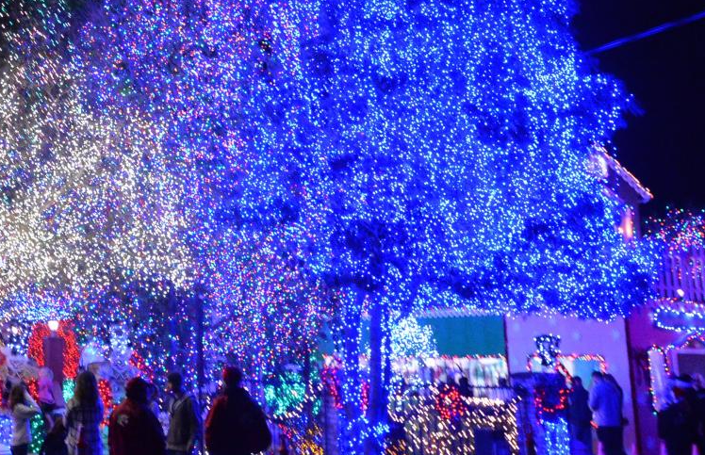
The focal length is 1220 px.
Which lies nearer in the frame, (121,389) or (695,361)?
(121,389)

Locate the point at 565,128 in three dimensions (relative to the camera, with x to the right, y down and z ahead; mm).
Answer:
(3416, -1597, 19910)

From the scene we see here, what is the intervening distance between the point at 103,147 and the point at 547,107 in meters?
7.20

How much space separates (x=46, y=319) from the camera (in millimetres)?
22146

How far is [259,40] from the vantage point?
62.1 ft

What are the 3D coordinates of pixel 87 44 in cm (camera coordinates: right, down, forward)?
(-415, -286, 1885)

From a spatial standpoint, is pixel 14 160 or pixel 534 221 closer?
pixel 14 160

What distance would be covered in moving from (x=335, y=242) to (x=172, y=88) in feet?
12.2

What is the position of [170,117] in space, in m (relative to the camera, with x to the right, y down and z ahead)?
(-2.86, -1.73, 18.98)

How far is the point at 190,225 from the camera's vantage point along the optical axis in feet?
61.7

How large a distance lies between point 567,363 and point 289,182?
26.8 ft

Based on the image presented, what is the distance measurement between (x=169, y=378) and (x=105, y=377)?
17.4 ft

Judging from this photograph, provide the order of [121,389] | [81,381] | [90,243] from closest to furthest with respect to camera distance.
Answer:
[81,381] → [90,243] → [121,389]

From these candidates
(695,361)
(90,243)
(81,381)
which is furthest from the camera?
(695,361)

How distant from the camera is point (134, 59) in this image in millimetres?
19019

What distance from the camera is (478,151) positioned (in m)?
18.9

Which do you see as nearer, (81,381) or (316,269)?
(81,381)

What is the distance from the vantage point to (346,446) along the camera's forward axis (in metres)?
18.4

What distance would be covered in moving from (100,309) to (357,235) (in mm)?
4920

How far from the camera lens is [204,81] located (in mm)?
19031

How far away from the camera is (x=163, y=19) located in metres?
19.2

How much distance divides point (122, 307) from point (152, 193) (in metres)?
2.56

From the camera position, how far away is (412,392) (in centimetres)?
2034
